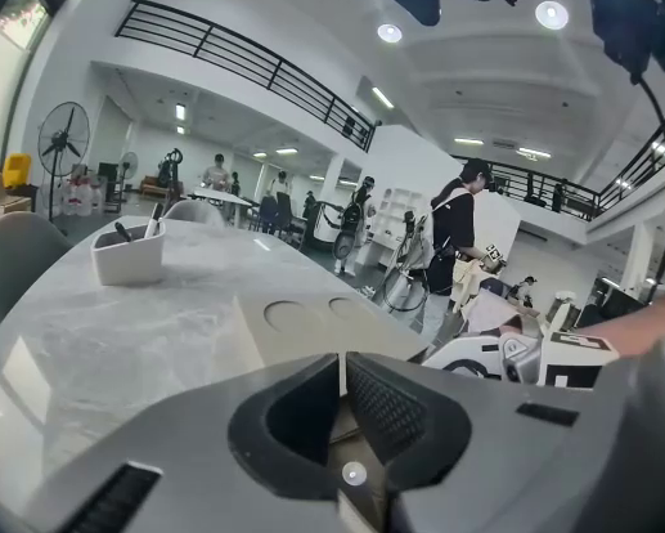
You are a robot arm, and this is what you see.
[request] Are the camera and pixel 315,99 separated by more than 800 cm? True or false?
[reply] false
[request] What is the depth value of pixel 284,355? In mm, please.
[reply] 187 mm
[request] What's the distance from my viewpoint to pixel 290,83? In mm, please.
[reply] 2840 mm
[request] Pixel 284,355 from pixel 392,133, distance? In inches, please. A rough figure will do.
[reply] 204 in
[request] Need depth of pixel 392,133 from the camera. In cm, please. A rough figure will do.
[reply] 391 cm
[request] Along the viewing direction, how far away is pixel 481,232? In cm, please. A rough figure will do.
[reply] 289 cm
